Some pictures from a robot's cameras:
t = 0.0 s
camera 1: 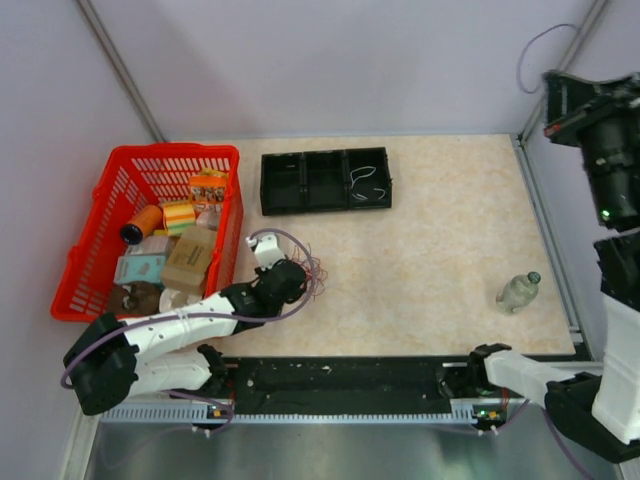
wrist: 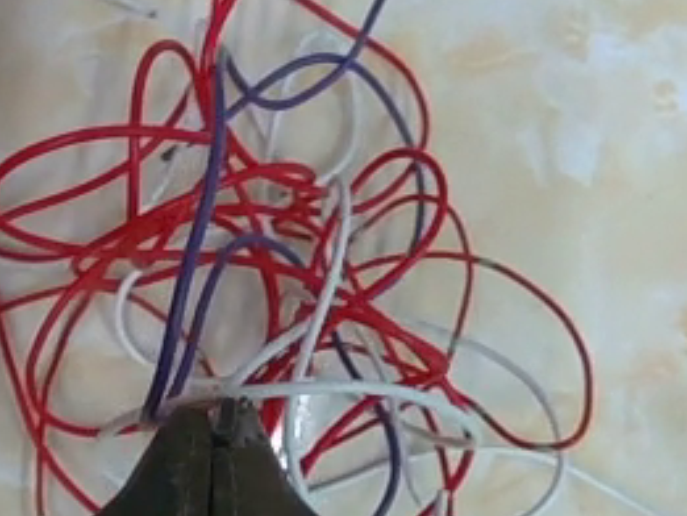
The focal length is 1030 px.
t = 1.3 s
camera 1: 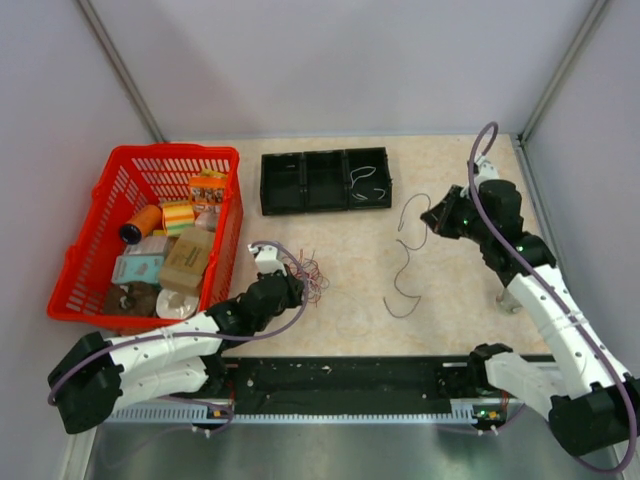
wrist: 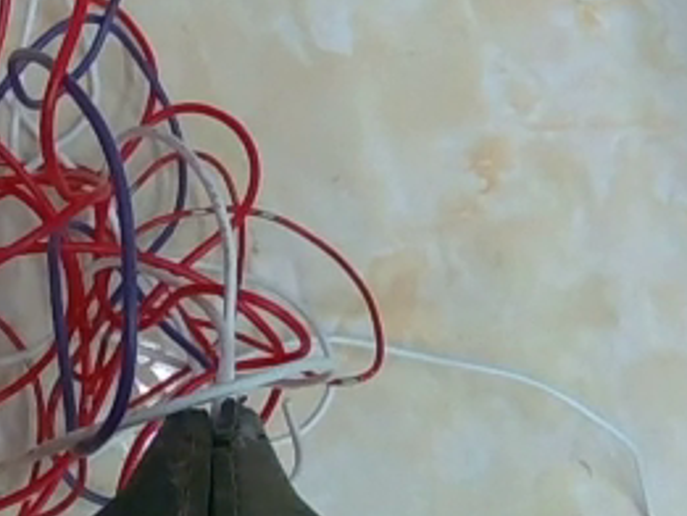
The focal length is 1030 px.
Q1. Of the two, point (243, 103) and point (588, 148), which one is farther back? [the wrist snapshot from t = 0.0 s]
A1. point (588, 148)

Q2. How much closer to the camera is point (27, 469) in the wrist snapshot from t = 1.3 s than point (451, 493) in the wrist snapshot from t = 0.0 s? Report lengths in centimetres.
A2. 3.8

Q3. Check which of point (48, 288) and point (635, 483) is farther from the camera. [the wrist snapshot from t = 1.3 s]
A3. point (635, 483)

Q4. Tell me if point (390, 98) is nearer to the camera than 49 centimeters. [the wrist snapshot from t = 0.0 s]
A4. Yes.

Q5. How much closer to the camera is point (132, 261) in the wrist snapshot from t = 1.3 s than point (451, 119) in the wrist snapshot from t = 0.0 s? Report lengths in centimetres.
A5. 4.2

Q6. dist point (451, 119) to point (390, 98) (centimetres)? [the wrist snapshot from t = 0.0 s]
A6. 1.6

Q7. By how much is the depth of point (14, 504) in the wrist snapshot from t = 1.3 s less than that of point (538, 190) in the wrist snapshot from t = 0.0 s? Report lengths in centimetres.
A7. 5.5

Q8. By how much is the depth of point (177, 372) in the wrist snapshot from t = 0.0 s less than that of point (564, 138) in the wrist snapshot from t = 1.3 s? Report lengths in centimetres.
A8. 8.0

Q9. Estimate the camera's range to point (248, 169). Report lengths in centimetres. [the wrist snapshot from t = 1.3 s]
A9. 24.0

